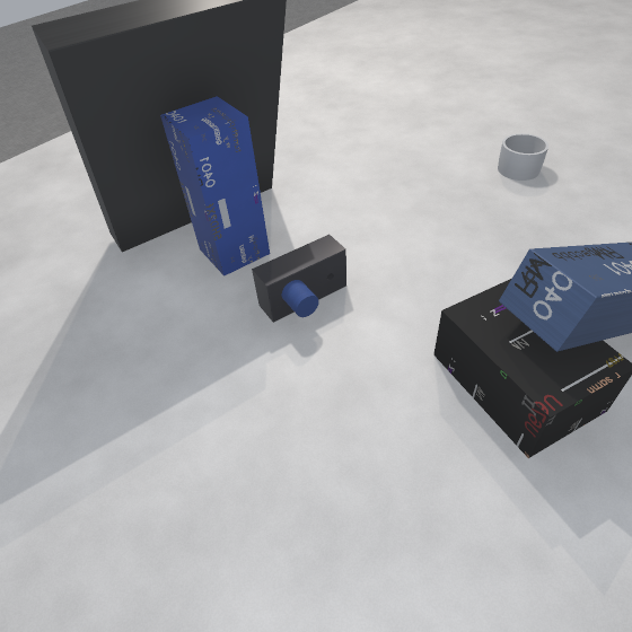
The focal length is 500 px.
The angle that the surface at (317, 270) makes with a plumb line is 1°.
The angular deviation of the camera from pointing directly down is 43°.
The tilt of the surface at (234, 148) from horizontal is 90°.
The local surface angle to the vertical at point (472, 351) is 0°.
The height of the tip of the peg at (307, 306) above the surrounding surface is 2 cm.
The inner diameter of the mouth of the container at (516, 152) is 3 cm.
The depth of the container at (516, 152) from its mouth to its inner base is 2 cm.
